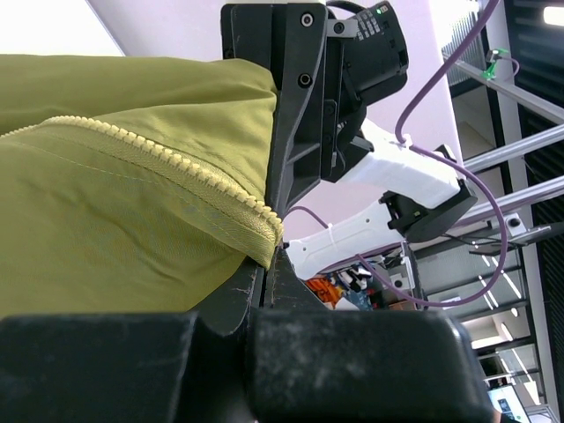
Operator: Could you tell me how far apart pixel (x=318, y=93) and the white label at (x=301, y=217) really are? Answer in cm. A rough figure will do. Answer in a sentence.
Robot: I don't see any white label in this image.
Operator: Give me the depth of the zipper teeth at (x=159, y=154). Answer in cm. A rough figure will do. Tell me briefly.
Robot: Estimated at 11 centimetres.
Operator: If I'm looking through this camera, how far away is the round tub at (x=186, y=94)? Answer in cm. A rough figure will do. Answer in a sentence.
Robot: I don't see the round tub anywhere in the frame.
